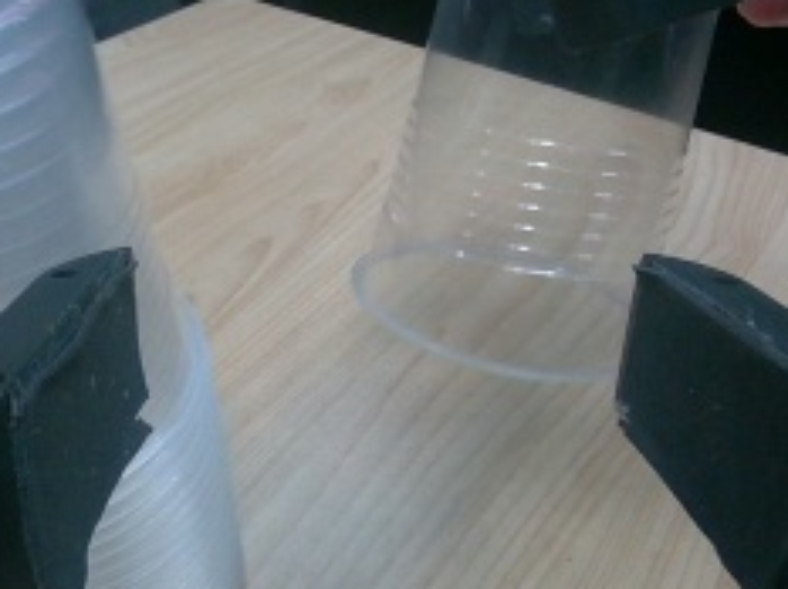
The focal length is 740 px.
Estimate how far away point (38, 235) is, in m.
0.114
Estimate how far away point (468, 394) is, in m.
0.266
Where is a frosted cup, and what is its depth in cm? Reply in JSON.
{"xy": [546, 133], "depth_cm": 13.4}
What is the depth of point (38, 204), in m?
0.113
